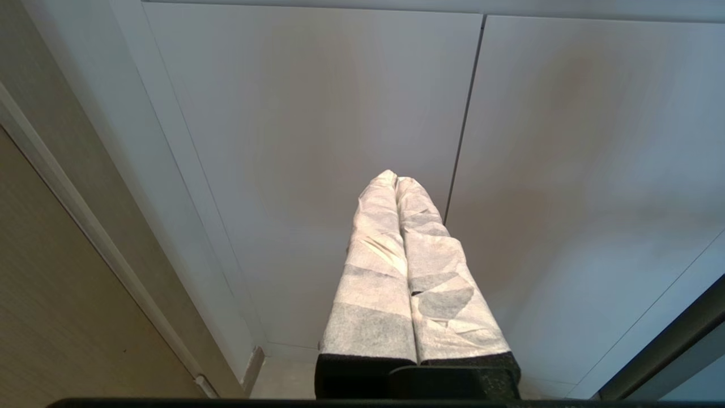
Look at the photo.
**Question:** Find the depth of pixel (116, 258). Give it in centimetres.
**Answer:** Close to 52.9 cm.

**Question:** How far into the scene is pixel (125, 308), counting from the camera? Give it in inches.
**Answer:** 22.6 in or so.

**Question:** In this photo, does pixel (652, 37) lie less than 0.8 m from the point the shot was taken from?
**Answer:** yes

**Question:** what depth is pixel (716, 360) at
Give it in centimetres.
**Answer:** 74.1 cm.

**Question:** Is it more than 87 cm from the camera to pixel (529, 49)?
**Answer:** no

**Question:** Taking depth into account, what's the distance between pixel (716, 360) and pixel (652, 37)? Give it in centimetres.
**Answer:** My estimate is 69.9 cm.

